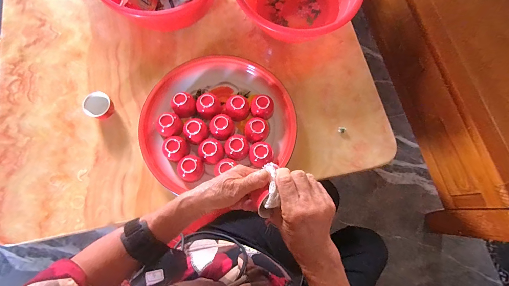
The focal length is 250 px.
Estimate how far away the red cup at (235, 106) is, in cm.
56.3
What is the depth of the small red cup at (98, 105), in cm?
55.0
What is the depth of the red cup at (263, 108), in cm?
56.2
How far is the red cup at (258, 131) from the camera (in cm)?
54.9
